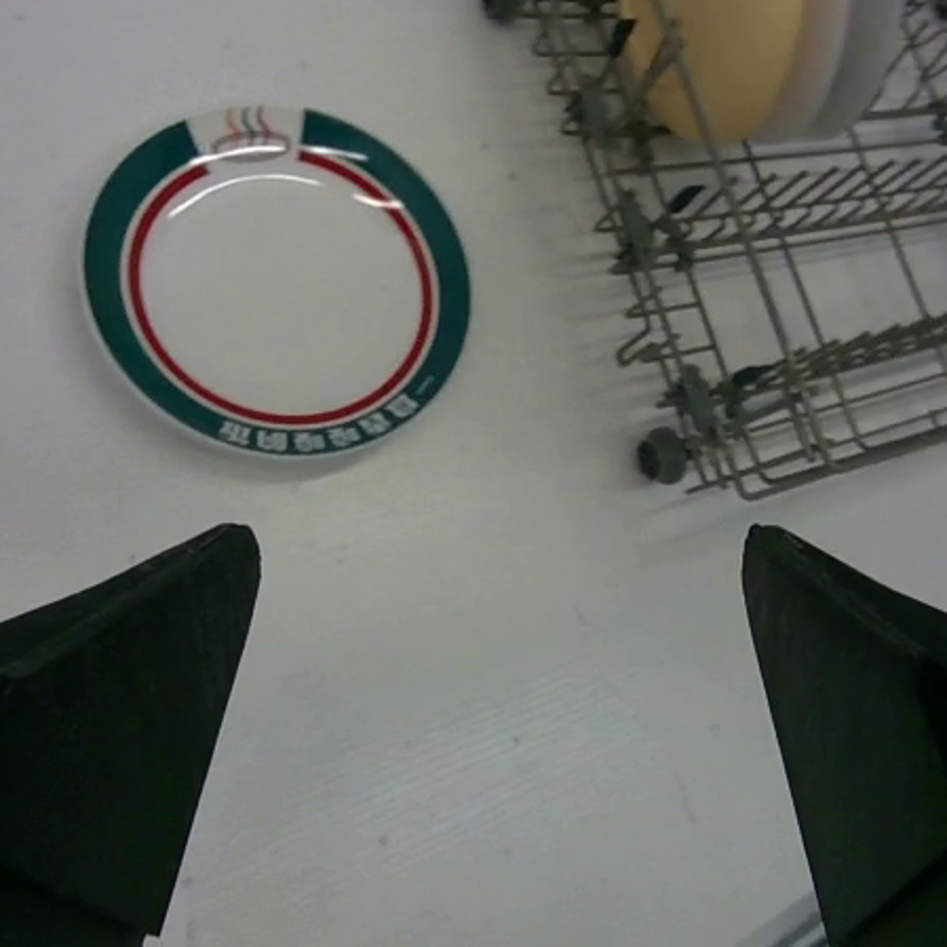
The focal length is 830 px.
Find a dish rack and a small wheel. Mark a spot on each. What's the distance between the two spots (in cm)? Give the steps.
Dish rack: pixel (924, 277), depth: about 66.2 cm
Small wheel: pixel (661, 456), depth: about 49.1 cm
Offset across the image: about 28.1 cm
Depth offset = 66.2 - 49.1 = 17.1 cm
Distance = sqrt(offset across the image^2 + depth offset^2) = sqrt(28.1^2 + 17.1^2) = 32.9 cm
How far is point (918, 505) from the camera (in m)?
0.61
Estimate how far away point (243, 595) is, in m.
0.14
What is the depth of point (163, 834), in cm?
11.2
